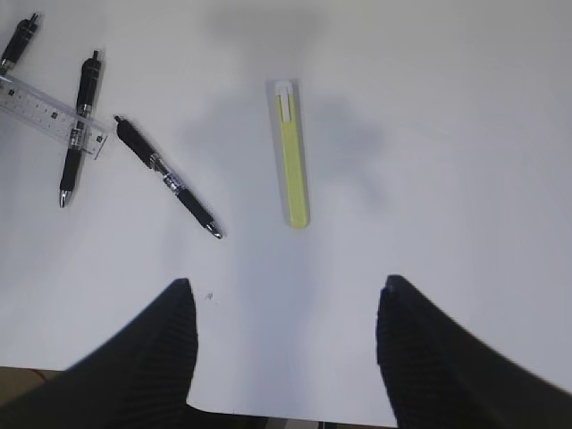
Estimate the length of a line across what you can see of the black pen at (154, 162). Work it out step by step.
Physical size ≈ 14.1 cm
Opposite edges: (117, 122), (222, 236)
Apparent size = √((222 − 117)² + (236 − 122)²) = 155 px
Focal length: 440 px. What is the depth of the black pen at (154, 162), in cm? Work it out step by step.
Distance = focal length × physical size ÷ apparent size = 440 × 14.1 ÷ 155 = 40.0 cm
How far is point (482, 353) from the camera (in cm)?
8.0
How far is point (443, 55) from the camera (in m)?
0.373
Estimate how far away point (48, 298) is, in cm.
40.5
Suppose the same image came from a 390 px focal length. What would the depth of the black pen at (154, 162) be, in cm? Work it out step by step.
Distance = focal length × physical size ÷ apparent size = 390 × 14.1 ÷ 155 = 35.5 cm
